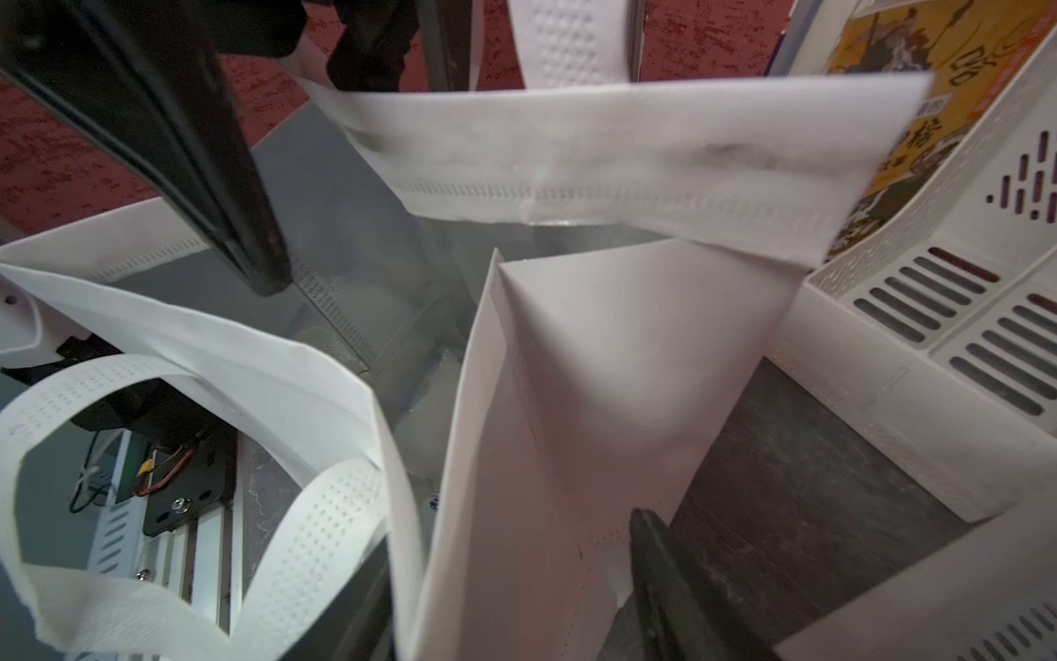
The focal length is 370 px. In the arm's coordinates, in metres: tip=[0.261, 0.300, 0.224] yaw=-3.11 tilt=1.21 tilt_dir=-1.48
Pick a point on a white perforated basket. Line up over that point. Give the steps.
White perforated basket: at (919, 334)
Spot straight below the gripper: (571, 630)
Offset right in the image ≈ 0.332 m
Offset up in the image ≈ 0.197 m
Image right, in the arm's axes = (cos(yaw), sin(yaw)) = (cos(-3.11), sin(-3.11)) = (-1.000, -0.032)
Image up, in the arm's axes = (-sin(yaw), cos(yaw)) = (0.032, -1.000)
Move = offset right × image right + offset up × image up = 0.332 × (-1.000, -0.032) + 0.197 × (0.032, -1.000) = (-0.326, -0.208) m
Target = tip + move = (0.261, 0.300) + (-0.326, -0.208) = (-0.065, 0.092) m
Distance to move = √((-0.326)² + (-0.208)²) = 0.387 m
Lined up before the move (within 0.02 m)? 0.387 ≥ 0.02, so no
